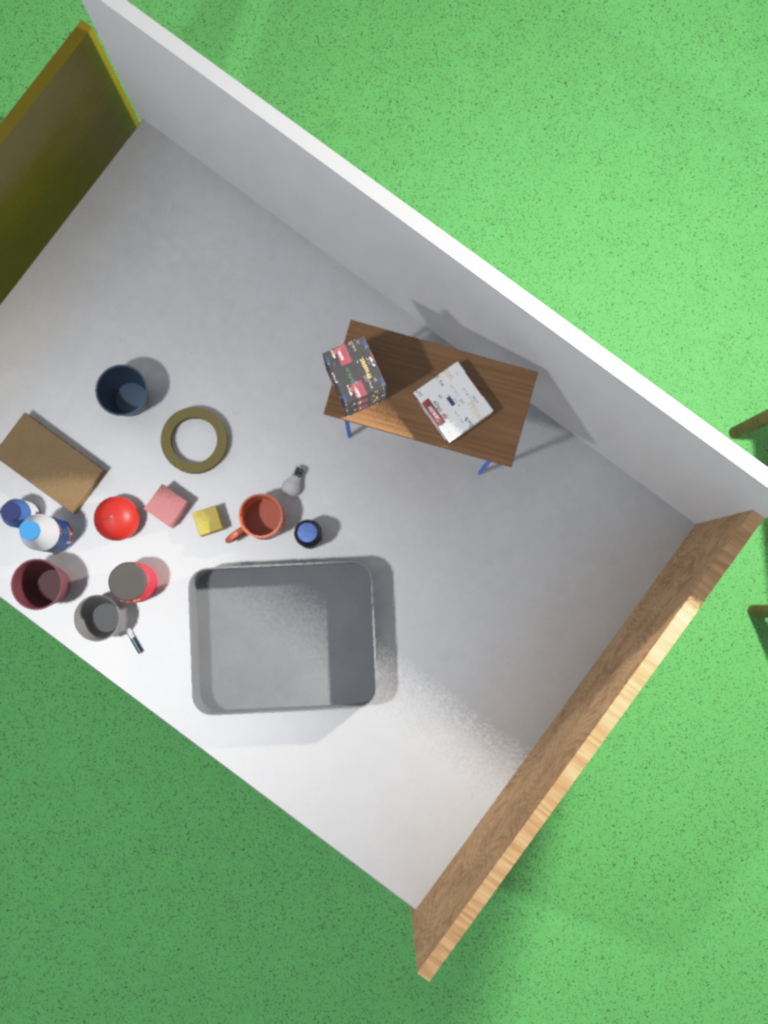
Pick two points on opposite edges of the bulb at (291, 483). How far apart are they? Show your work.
Actual span: about 5.1 cm
Edges: (289, 496), (295, 467)
Span in the image = sqrt((295 - 289)^2 + (496 - 467)^2) = 30 px
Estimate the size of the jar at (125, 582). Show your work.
Actual span: about 8.2 cm
Edges: (108, 582), (157, 582)
Span in the image = 157 - 108 = 49 px
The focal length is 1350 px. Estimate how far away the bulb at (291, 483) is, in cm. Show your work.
Depth = focal length * actual span / span in the image = 1350 * 5.1 / 30 = 229.5 cm
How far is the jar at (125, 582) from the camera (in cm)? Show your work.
Depth = focal length * actual span / span in the image = 1350 * 8.2 / 49 = 225.9 cm
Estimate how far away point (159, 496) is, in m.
2.172
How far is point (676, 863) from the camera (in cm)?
280.7
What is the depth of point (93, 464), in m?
2.188
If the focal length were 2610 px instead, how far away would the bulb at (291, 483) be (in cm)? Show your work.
Depth = focal length * actual span / span in the image = 2610 * 5.1 / 30 = 443.7 cm
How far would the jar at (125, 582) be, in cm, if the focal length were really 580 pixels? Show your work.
Depth = focal length * actual span / span in the image = 580 * 8.2 / 49 = 97.1 cm
